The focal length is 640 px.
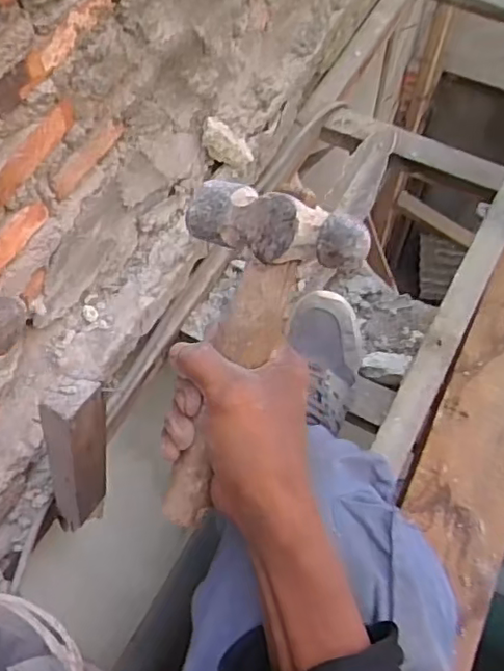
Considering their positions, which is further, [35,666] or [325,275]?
[325,275]

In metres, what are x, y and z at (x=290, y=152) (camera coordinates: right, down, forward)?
(0.067, -0.321, 1.128)

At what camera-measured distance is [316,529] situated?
1.221 ft

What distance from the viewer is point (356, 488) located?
48.0 cm

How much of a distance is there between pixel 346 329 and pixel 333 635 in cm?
56.3

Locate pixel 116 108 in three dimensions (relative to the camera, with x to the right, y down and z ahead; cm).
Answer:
(-15.7, -26.3, 74.4)

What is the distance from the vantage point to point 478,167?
1.117m

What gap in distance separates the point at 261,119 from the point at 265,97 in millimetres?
34

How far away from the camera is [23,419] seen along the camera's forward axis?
2.558ft

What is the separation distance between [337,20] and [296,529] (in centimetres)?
100.3

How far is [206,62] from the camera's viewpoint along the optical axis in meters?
0.867

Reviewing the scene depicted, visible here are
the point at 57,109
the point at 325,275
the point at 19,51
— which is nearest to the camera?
the point at 19,51

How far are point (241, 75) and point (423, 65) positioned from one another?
1032 mm

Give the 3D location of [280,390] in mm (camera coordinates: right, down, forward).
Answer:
(17, 32, 384)

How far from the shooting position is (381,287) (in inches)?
41.84

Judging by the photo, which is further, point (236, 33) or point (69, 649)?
point (236, 33)

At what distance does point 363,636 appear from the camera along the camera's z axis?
36.1 cm

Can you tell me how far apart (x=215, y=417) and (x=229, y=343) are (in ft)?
0.151

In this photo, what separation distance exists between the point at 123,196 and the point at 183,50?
0.198 m

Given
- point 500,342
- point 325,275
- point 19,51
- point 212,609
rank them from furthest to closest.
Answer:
1. point 325,275
2. point 500,342
3. point 19,51
4. point 212,609

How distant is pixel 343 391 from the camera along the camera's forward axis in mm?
896

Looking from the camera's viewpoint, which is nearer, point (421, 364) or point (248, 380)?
point (248, 380)

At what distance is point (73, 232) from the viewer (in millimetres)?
755
